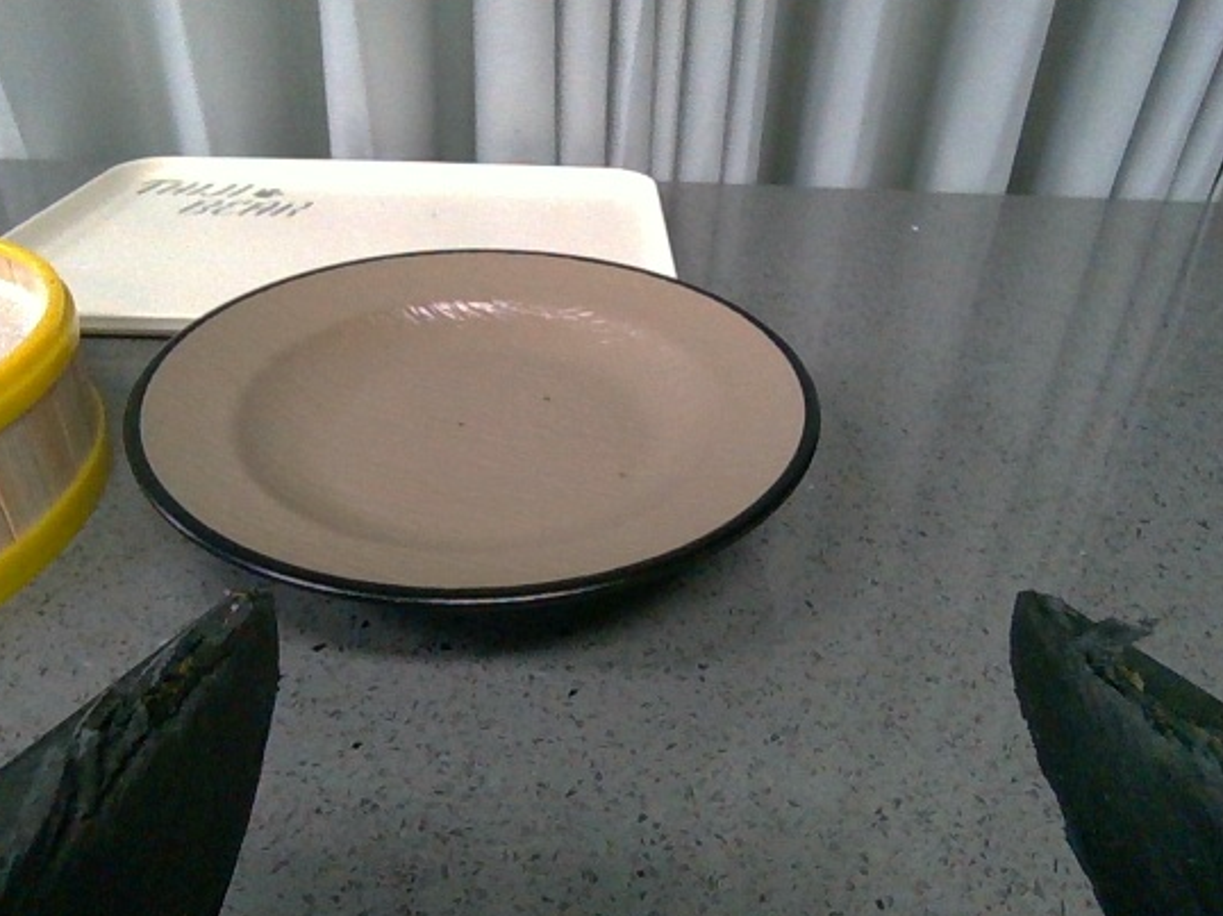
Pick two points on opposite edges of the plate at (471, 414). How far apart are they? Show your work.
True size ≈ 20.9 cm
Opposite edges: (126, 429), (819, 429)
Size in pixels = 819 - 126 = 693 px
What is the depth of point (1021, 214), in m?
0.64
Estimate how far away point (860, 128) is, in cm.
66.4
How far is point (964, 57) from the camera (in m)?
0.65
